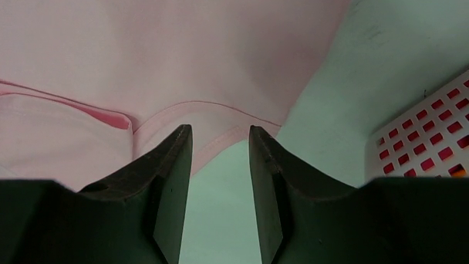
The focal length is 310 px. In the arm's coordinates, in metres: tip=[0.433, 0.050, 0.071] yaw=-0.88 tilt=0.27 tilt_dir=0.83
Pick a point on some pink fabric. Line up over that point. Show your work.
Pink fabric: at (164, 15)
Where the gripper would land: (224, 66)
Offset right in the picture ≈ -0.035 m
Offset up in the picture ≈ 0.034 m
Picture right, in the arm's axes = (cos(yaw), sin(yaw)) = (cos(-0.88), sin(-0.88)) = (0.637, -0.771)
Picture up, in the arm's axes = (-sin(yaw), cos(yaw)) = (0.771, 0.637)
Move = offset right × picture right + offset up × picture up = -0.035 × (0.637, -0.771) + 0.034 × (0.771, 0.637) = (0.004, 0.049) m
Target = tip + move = (0.433, 0.050) + (0.004, 0.049) = (0.437, 0.099) m
Length of the move = √(0.004² + 0.049²) = 0.049 m
Lined up before the move (within 0.02 m)? 0.049 ≥ 0.02, so no
